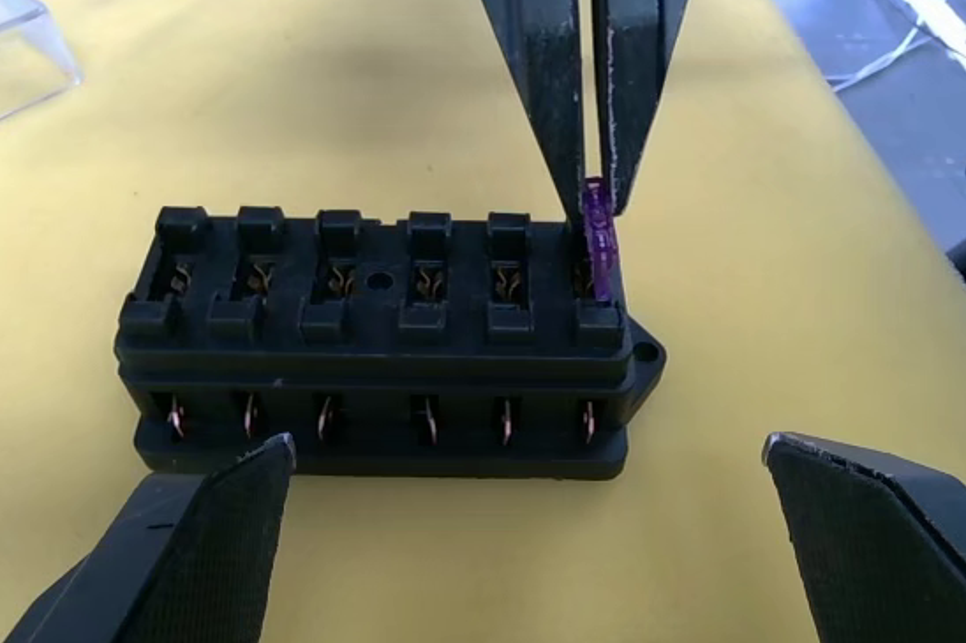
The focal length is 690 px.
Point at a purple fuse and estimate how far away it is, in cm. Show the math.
Location: (596, 196)
Edge pixels: (592, 178), (610, 298)
Apparent size = √((610 − 592)² + (298 − 178)²) = 121 px
Physical size ≈ 2.1 cm
Depth = focal length × physical size / apparent size = 690 × 2.1 / 121 = 12.0 cm
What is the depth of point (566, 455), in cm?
12.6
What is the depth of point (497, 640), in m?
0.114
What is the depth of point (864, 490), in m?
0.078
